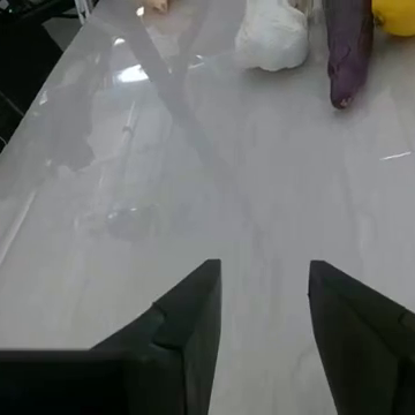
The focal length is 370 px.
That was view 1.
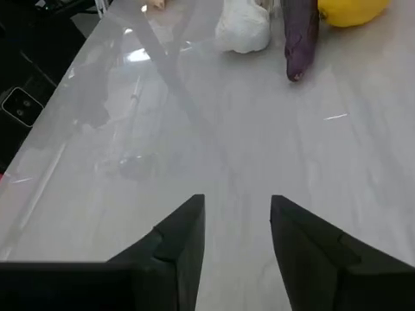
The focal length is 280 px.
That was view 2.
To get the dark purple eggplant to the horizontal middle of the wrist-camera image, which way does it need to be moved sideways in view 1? left
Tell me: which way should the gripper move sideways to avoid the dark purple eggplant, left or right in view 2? left
